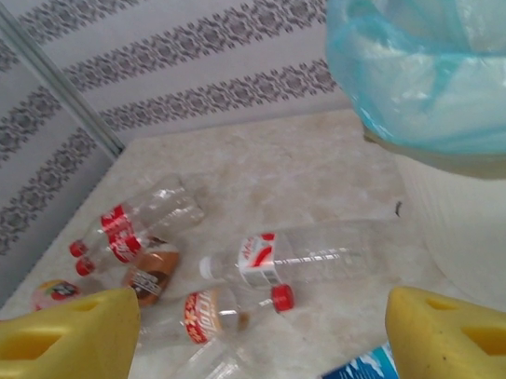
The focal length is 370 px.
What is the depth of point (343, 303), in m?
0.43
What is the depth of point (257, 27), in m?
0.64
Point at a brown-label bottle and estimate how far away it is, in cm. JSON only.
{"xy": [149, 275], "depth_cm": 52.8}
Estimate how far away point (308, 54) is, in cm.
65.1
